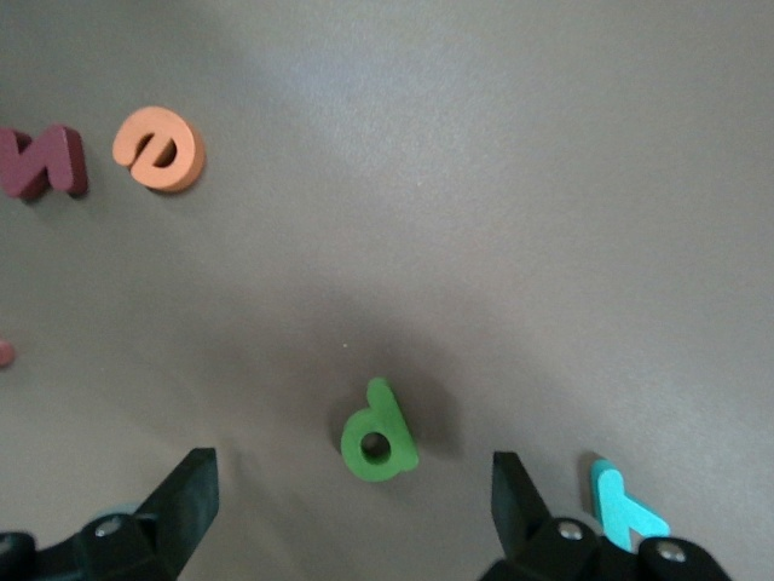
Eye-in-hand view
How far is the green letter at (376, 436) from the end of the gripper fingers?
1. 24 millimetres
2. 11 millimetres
2.
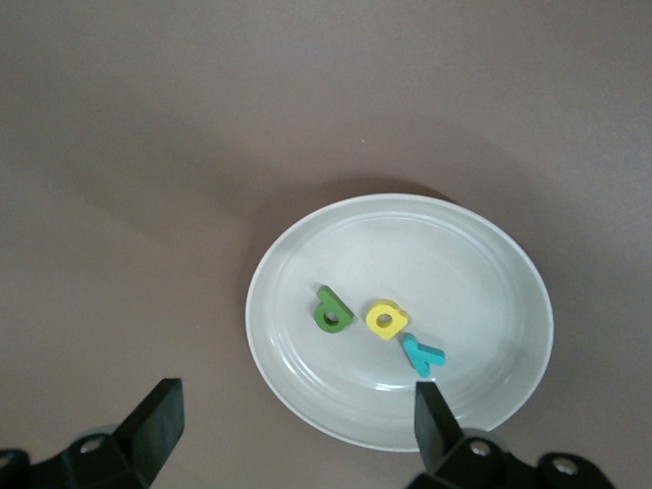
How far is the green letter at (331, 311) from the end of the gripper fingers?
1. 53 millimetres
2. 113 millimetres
2.
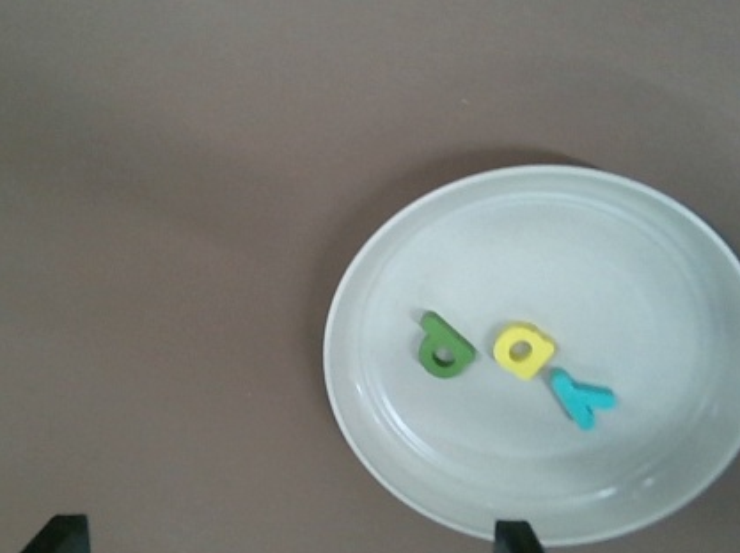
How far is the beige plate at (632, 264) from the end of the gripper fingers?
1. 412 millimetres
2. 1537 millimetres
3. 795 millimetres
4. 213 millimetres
4.
